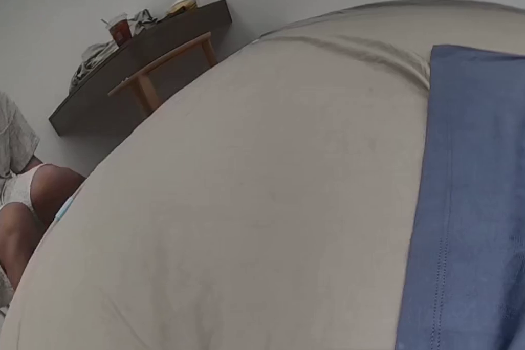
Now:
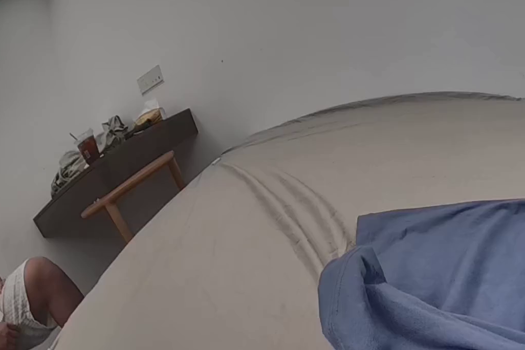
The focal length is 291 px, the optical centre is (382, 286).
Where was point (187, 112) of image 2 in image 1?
[222, 2]
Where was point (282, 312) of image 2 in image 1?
[372, 90]
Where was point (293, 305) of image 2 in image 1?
[383, 87]
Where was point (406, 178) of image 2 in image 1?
[470, 40]
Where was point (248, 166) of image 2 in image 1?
[297, 35]
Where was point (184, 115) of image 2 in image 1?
[220, 4]
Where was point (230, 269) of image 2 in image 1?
[302, 78]
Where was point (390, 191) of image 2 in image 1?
[458, 43]
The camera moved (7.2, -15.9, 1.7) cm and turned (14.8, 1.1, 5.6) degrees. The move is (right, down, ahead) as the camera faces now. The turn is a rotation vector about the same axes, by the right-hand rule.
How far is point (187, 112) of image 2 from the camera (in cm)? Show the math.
Match in image 1: (222, 2)
Lens distortion: too large to triangulate
Depth ≈ 102.4 cm
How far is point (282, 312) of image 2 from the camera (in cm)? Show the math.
Match in image 1: (372, 90)
Lens distortion: too large to triangulate
Depth ≈ 29.1 cm
